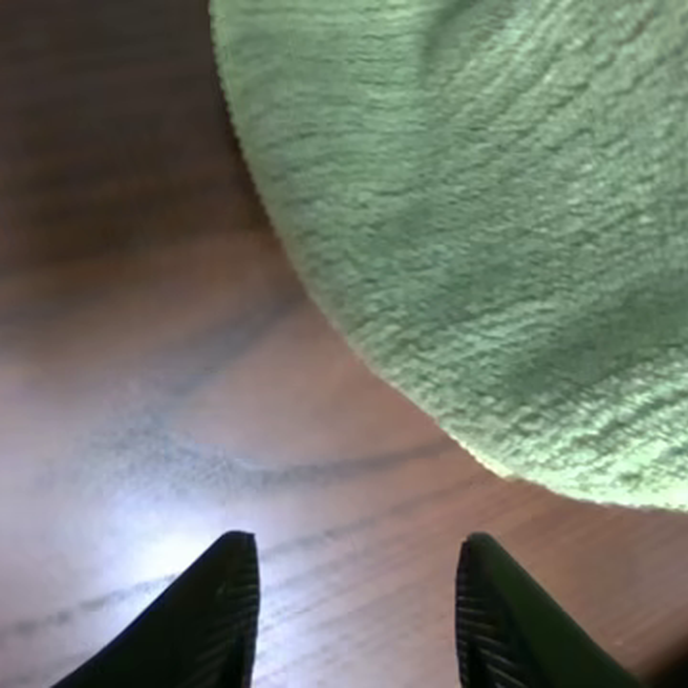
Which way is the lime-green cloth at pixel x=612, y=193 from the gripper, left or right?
Right

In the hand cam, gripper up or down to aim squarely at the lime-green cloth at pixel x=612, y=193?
Up

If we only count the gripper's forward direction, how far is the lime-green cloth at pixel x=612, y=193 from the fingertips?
0.047 m

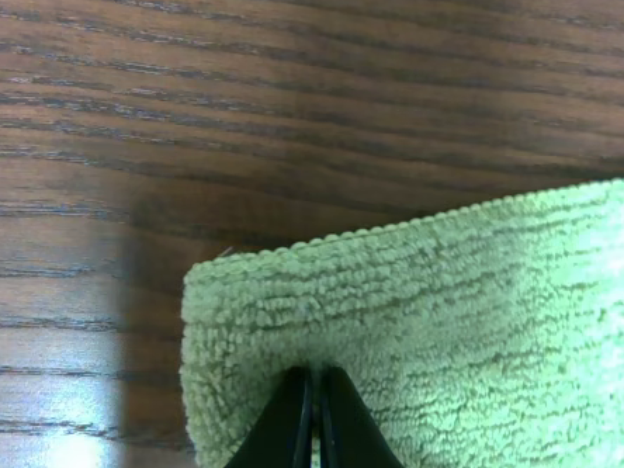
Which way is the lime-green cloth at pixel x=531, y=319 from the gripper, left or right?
Right

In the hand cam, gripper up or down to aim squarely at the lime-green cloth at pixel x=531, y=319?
Up

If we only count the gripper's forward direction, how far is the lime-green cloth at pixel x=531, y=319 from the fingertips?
0.009 m

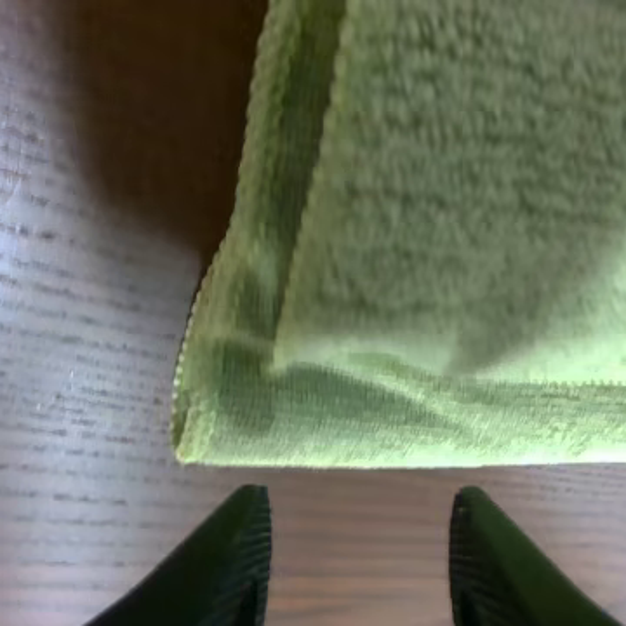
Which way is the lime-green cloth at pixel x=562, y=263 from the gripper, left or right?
Right

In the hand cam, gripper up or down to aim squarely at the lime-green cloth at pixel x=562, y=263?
Up

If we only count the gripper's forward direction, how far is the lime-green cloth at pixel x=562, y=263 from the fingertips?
0.030 m

